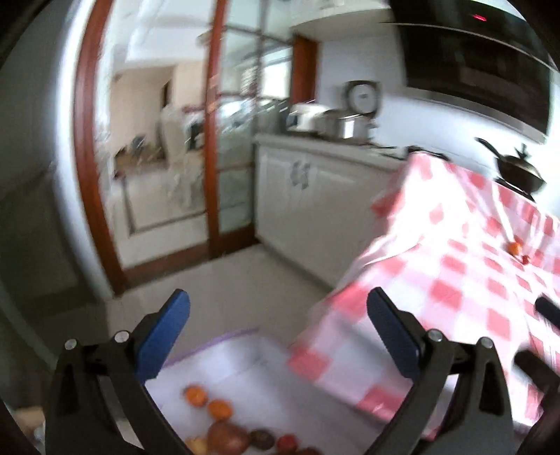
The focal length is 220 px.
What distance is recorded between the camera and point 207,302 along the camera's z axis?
3.578 ft

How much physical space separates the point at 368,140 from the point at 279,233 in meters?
0.787

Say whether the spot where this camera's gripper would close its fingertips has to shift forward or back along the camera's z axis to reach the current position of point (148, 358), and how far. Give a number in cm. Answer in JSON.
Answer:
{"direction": "back", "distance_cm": 7.1}

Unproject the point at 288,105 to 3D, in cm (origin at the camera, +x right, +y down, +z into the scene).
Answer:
(6.9, -92.0, 140.6)

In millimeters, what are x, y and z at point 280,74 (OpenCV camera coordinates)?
(7, -1150, 1288)

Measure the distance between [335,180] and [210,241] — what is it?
3.199ft

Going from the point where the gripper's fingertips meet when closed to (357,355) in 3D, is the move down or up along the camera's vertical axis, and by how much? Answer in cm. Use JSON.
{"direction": "down", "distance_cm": 9.5}

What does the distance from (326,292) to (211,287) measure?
67.4 centimetres

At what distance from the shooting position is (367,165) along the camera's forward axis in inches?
29.84

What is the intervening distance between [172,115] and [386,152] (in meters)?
2.012

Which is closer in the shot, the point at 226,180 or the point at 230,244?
the point at 226,180

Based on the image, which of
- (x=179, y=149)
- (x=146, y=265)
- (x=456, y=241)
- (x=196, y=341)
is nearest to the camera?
(x=456, y=241)

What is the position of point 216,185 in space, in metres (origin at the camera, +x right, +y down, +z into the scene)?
(-0.408, -0.290, 1.332)

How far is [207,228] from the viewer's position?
56.11 inches

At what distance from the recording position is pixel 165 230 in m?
1.749

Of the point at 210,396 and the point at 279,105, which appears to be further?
the point at 279,105

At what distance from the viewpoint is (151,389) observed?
220 millimetres

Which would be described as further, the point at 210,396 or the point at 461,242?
the point at 461,242

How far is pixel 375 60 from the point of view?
95.0 centimetres

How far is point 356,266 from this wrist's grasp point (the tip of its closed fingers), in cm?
20.9

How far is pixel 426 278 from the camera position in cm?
27.0

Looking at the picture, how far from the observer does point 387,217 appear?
0.317 m

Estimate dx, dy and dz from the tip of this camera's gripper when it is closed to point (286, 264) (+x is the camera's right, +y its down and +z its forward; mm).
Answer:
(52, 198, 1320)

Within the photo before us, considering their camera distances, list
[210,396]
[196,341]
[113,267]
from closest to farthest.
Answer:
[210,396], [196,341], [113,267]

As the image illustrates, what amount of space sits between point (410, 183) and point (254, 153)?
1281 mm

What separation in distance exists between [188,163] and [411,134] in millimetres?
2012

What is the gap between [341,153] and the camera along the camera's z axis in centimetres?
82.0
